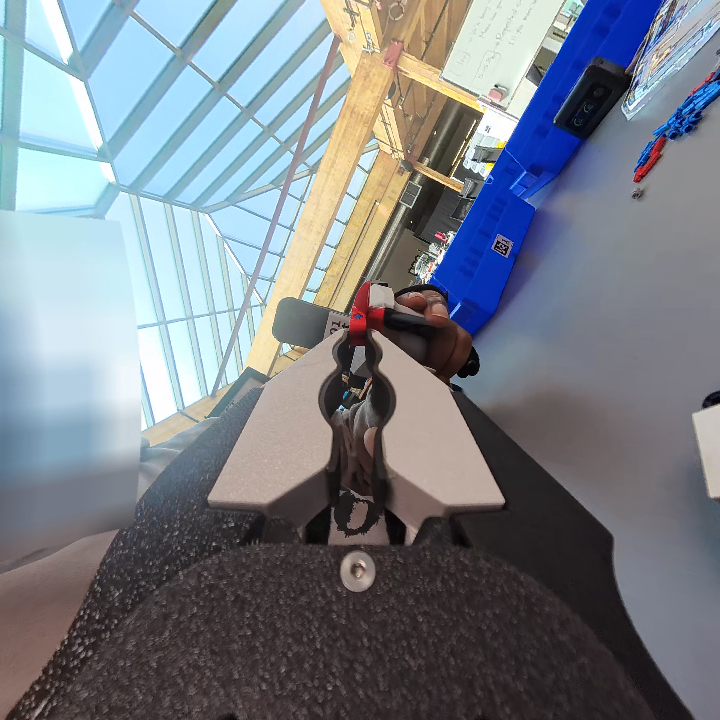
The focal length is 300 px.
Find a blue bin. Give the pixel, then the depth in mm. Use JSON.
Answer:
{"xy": [506, 233], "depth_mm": 495}

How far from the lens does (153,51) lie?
141.78 inches

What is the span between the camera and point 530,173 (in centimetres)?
51.7

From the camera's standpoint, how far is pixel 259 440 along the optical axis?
7.8 cm

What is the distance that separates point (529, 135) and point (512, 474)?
2.093 feet

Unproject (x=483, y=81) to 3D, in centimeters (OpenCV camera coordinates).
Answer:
(95.8, -216.1, 234.1)

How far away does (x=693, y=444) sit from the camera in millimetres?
104

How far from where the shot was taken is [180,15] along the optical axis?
354.7 centimetres

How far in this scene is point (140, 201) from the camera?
463.9 centimetres

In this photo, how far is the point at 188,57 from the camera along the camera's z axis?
12.744 ft

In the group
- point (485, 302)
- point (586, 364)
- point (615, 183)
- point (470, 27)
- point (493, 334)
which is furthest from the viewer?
point (470, 27)

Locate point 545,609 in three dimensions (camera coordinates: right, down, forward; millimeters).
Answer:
(28, 38, 45)

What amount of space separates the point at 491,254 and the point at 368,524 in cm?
41.8

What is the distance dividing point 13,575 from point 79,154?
530.9 cm

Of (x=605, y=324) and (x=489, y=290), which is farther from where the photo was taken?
(x=489, y=290)

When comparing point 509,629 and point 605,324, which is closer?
point 509,629

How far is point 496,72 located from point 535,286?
299.3 cm

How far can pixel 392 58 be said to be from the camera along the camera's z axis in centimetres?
454.9
